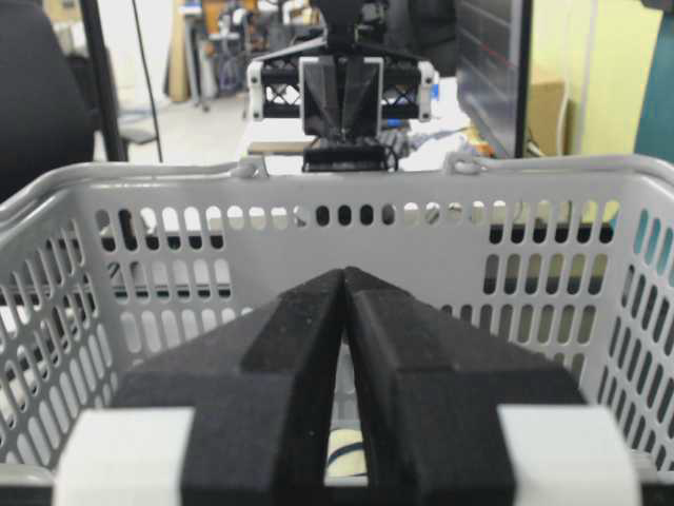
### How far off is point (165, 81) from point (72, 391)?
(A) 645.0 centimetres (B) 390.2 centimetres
B

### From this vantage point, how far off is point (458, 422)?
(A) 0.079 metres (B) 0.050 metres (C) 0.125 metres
A

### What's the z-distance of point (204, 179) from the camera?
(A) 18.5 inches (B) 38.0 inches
A

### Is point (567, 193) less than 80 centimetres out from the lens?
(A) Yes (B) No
A

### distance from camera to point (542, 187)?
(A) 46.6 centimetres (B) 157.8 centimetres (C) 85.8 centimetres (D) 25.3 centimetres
A

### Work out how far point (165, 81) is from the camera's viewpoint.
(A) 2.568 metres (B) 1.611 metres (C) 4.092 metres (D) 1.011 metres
C

